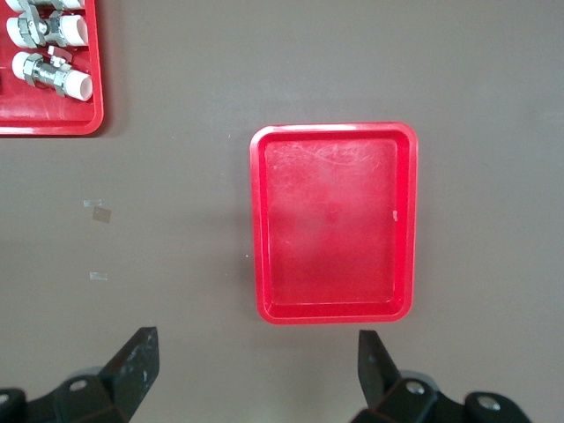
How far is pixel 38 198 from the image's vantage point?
0.580 m

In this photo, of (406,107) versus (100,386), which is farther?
(406,107)

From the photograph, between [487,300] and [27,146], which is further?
[487,300]

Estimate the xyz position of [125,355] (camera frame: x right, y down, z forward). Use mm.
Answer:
(-58, 52, 124)

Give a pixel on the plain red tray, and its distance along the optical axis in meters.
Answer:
[335, 225], 0.581 meters

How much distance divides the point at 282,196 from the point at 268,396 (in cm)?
37.9

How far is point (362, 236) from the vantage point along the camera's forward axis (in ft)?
1.918

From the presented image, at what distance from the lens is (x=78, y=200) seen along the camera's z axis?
579mm

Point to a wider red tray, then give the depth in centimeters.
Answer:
(53, 128), 54.3 centimeters

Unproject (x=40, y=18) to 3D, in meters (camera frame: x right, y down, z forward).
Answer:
(-0.362, -0.288, 0.502)

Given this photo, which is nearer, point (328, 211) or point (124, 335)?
point (328, 211)

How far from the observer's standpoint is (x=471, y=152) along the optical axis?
0.560m

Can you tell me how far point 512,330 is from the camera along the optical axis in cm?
61.1

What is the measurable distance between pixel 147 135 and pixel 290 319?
389 mm

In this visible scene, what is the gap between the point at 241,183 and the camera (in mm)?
572

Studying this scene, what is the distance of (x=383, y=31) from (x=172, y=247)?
0.495m

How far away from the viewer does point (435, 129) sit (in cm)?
55.4

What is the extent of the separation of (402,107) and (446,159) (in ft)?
0.370

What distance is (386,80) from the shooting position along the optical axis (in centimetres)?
54.3
